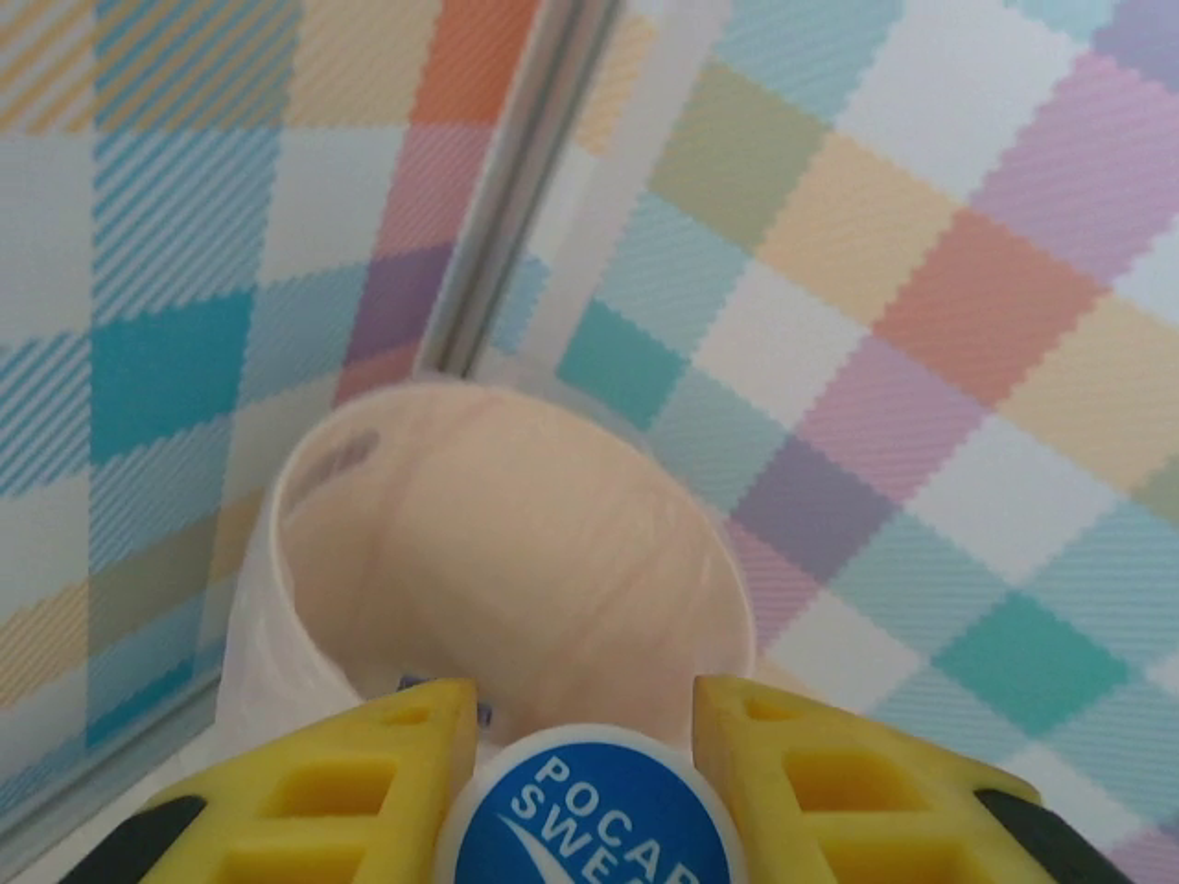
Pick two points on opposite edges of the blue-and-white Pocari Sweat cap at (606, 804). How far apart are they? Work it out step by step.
True size ≈ 2.6 cm
Endpoints: (455, 804), (721, 804)
Apparent size = 721 - 455 = 266 px
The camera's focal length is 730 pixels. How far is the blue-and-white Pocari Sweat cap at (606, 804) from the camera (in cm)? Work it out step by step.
Distance from the camera = focal length × true size / apparent size = 730 × 2.6 / 266 = 7.1 cm
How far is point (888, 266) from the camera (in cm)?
43.4
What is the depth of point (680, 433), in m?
0.544
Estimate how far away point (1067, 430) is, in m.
0.422
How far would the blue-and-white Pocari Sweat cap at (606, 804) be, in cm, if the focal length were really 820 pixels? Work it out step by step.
Distance from the camera = focal length × true size / apparent size = 820 × 2.6 / 266 = 8.0 cm
